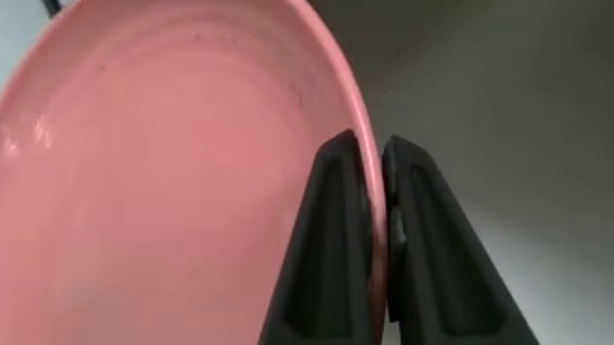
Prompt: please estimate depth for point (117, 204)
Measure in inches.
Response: Close to 6.9 inches.

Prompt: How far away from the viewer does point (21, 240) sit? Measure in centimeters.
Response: That's 19.4 centimeters.

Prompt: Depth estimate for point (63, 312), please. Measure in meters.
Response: It's roughly 0.180 meters from the lens.

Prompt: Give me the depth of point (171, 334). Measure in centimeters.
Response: Maybe 15.5 centimeters.

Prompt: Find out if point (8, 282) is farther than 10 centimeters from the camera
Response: yes

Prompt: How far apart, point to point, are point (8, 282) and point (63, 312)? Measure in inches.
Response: They're about 1.0 inches apart.

